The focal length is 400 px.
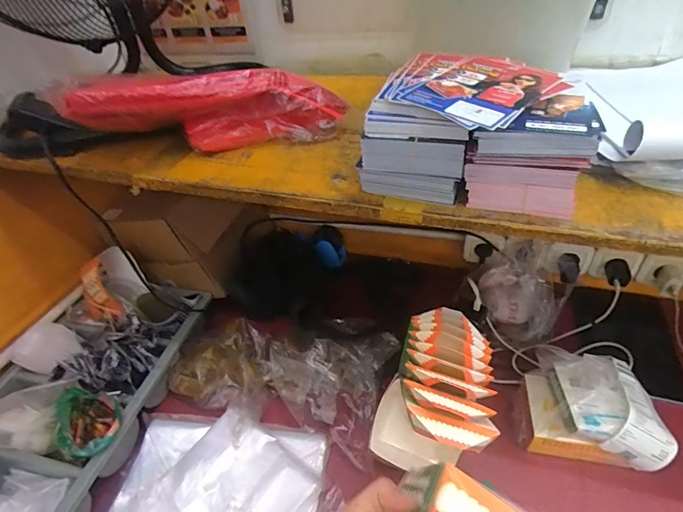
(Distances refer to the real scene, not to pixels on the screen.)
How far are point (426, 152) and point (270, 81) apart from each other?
9.80 inches

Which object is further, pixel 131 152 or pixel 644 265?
pixel 644 265

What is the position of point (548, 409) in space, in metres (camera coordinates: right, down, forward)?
(0.331, 0.245, 0.634)

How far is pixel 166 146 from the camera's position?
0.598m

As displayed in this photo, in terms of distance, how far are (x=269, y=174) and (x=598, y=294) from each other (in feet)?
2.444

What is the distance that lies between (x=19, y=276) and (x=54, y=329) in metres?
0.118

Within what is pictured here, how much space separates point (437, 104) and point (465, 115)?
0.033 m

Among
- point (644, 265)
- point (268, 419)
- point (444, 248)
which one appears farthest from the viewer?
point (444, 248)

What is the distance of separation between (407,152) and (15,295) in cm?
78.1

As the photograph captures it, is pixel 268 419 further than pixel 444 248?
No

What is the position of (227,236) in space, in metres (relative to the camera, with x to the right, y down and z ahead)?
(-0.244, -0.042, 0.850)

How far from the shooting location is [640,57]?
25.13 inches

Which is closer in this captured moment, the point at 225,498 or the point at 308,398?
the point at 225,498

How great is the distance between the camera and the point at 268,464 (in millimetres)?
633

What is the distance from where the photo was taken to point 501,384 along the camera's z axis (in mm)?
722

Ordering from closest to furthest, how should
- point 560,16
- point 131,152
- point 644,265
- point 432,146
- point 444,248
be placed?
point 432,146 < point 560,16 < point 131,152 < point 644,265 < point 444,248

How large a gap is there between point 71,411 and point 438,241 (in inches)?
31.22

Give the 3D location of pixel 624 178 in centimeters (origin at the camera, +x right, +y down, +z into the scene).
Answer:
(31.2, -8.6, 43.9)

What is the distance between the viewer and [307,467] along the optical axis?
631 millimetres

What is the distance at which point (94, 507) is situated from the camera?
2.067 ft

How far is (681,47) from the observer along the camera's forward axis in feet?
2.023

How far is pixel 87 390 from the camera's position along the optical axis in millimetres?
651

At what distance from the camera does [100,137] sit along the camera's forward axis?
2.020 feet
